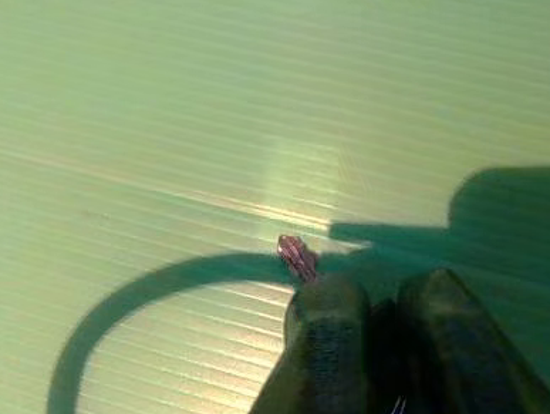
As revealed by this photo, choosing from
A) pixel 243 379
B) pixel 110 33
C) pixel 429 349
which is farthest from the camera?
pixel 110 33

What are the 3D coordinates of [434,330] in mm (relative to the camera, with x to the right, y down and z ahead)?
(21, 16, 73)

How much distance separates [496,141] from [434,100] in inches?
0.60

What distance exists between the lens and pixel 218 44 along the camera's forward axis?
131mm

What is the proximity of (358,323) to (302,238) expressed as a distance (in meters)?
0.041

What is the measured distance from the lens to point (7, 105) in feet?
0.462

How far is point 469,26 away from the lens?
0.118 meters

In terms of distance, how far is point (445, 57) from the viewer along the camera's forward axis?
0.118m

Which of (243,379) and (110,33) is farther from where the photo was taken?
(110,33)

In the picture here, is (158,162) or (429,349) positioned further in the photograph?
(158,162)

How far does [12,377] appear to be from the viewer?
4.76 inches

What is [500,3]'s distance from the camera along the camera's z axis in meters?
0.117

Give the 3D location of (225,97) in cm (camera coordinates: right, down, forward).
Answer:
(-1.0, -2.3, 12.8)

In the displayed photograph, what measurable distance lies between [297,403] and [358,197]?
5.9 centimetres

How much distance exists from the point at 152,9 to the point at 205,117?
1.19 inches

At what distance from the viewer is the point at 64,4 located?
0.143 metres

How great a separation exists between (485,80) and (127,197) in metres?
0.079

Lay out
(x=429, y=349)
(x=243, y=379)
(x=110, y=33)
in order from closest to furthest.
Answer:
(x=429, y=349), (x=243, y=379), (x=110, y=33)

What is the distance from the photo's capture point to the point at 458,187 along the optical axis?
11.1 centimetres

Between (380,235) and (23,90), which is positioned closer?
(380,235)

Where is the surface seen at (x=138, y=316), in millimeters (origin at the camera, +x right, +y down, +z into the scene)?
(-27, 22, 118)

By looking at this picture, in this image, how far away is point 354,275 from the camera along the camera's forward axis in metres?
0.111
